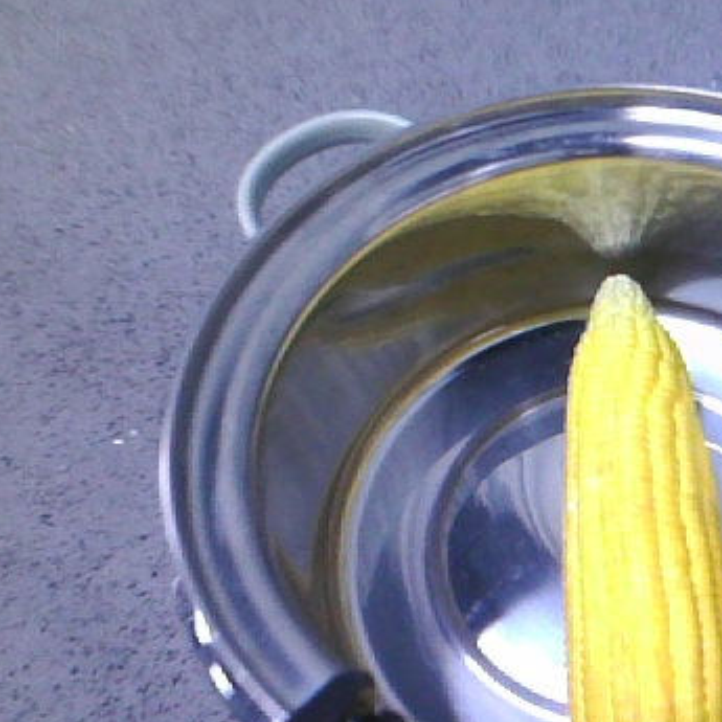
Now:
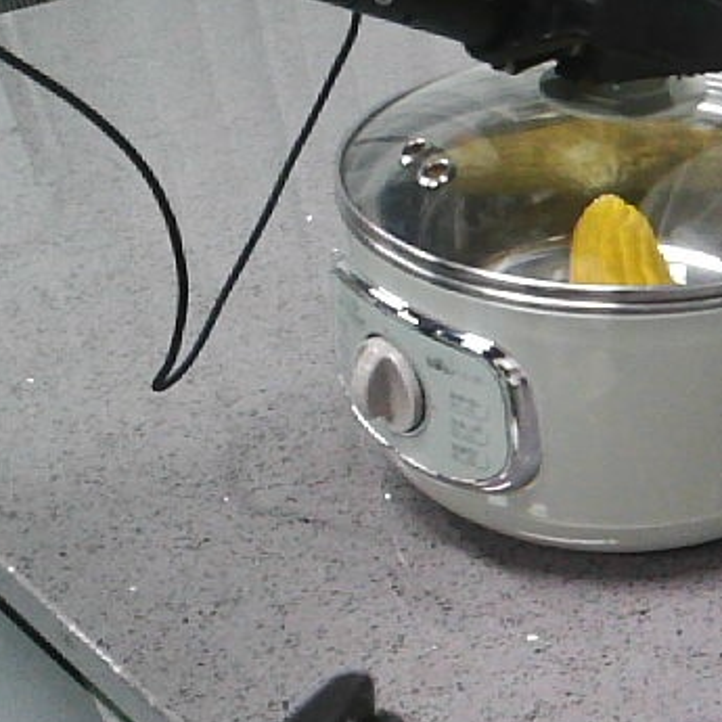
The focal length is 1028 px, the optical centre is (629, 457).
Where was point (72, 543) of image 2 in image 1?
out of view
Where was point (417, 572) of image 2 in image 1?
out of view
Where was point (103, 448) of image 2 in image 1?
out of view
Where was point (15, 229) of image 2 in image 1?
out of view
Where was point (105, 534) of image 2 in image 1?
out of view
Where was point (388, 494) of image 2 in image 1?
out of view
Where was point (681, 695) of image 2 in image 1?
out of view
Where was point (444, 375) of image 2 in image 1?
out of view
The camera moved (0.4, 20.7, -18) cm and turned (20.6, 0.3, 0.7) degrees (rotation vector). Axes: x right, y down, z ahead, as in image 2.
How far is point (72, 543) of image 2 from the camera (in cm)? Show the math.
Match in image 1: out of view, so can't triangulate
Estimated depth ≈ 45.3 cm
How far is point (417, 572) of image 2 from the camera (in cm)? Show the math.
Match in image 1: out of view, so can't triangulate
Estimated depth ≈ 44.1 cm
